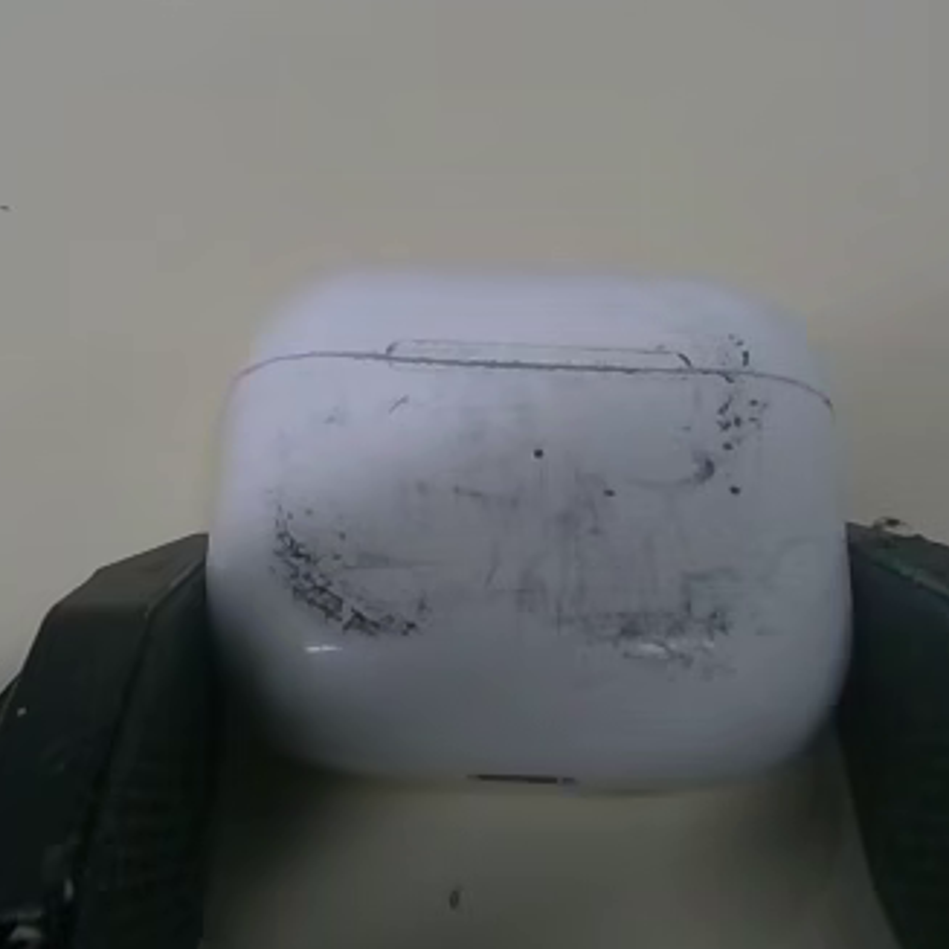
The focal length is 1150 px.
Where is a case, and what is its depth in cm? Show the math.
Pixel: (532, 535)
Endpoints: (214, 519), (844, 540)
Span in the image = sqrt((844 - 214)**2 + (540 - 519)**2) = 630 px
Actual span ~ 4.8 cm
Depth = focal length * actual span / span in the image = 1150 * 4.8 / 630 = 8.8 cm
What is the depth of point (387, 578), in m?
0.082
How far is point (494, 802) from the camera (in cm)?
9.5
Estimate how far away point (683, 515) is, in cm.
8.3
